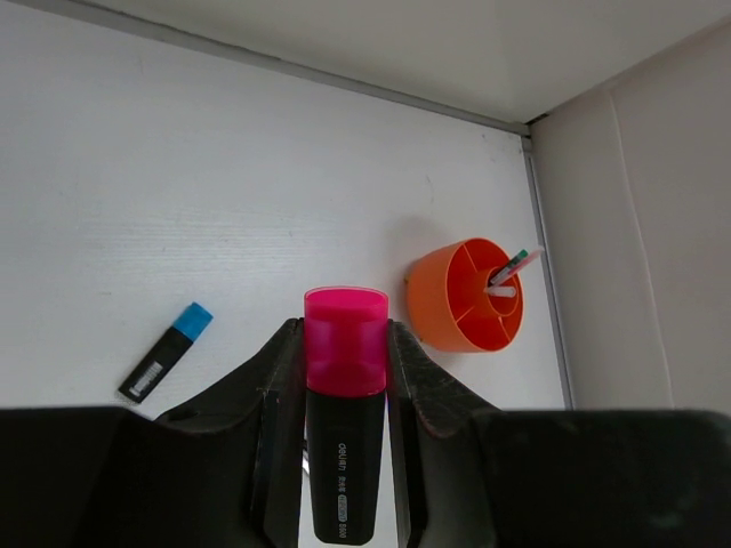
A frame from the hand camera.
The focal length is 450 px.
1. I'd like the distance from the camera to the pink pencil located at 530,259. Report lengths in cm.
54.0
2. Report the depth value at the orange tub located at 466,295. Report lengths in cm.
55.9
3. Check the photo: how much farther is the spot at 359,177 than the pink-and-black highlighter located at 344,401, in cm?
46.5
4. The spot at 252,233 or the spot at 240,378: which one is nearer the camera?
spot at 240,378
5. i need the depth for the blue-capped marker located at 166,352
Report lengths in cm.
41.8
6. quick q: the spot at 564,96 under 100 cm from the cam? Reply YES or NO.
YES
